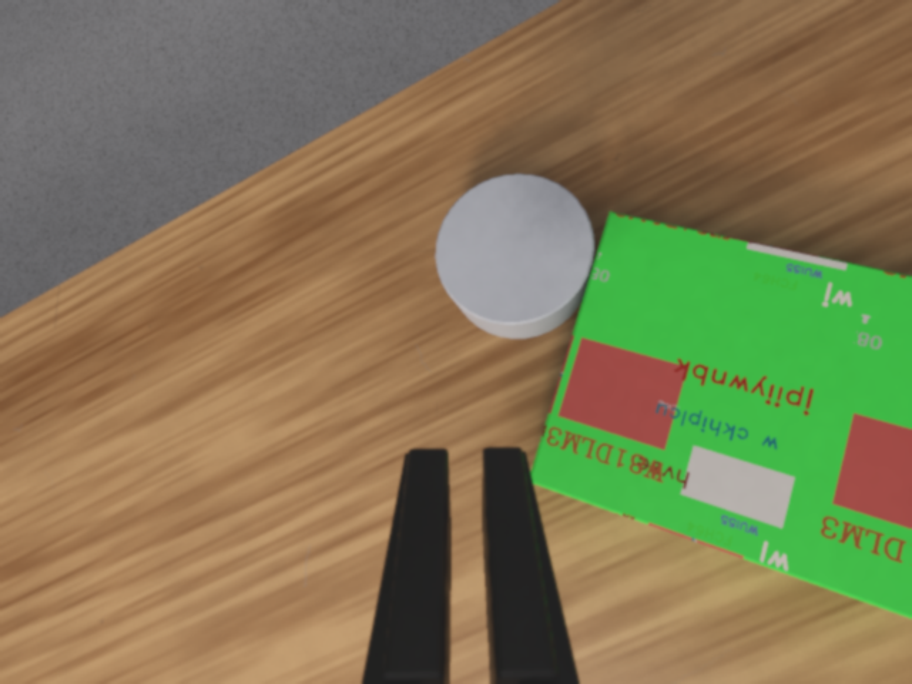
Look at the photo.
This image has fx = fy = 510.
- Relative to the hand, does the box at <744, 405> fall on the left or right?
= right
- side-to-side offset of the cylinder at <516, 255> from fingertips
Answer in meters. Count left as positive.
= -0.018
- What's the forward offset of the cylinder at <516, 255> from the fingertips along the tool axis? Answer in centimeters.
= 9.5
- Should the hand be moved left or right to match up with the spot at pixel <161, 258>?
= left
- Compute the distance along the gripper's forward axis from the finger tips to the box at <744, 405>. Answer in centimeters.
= 5.0
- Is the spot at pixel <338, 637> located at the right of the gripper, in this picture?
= nope
